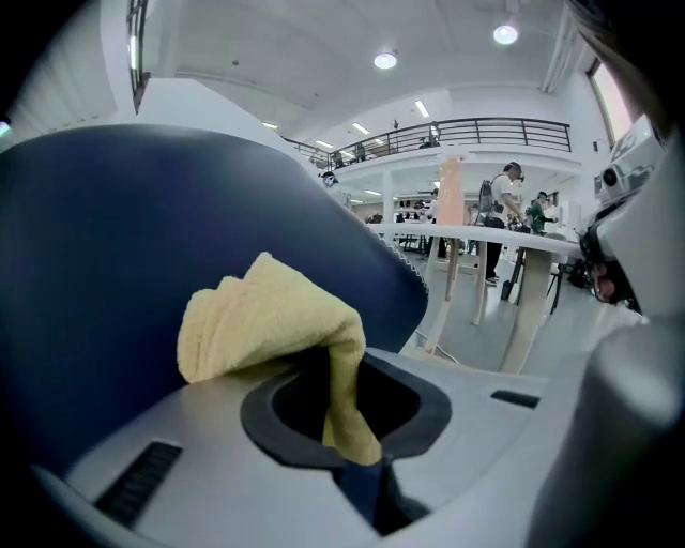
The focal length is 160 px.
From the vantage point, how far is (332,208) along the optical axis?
0.15 metres

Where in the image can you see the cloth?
[268, 320]

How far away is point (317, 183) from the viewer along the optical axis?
15.0cm

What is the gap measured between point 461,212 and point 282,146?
393.3cm

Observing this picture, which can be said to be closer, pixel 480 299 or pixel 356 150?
pixel 480 299

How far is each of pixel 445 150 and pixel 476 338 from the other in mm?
1245

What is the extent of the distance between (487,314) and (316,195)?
180.2cm

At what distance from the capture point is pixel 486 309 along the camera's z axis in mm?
1252

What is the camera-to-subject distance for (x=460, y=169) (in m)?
0.25

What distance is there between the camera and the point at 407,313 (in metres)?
0.20

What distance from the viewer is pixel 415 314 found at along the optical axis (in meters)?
0.21

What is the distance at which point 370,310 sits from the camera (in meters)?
0.18

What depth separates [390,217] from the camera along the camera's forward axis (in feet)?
16.70

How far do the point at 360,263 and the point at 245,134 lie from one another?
3628 millimetres

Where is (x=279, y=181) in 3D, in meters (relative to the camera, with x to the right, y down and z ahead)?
(-0.054, -0.079, 0.126)

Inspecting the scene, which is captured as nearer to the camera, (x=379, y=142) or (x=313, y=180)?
(x=313, y=180)

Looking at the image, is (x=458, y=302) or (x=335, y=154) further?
(x=335, y=154)

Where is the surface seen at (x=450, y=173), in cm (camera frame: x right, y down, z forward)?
(21.4, -19.2, 25.4)
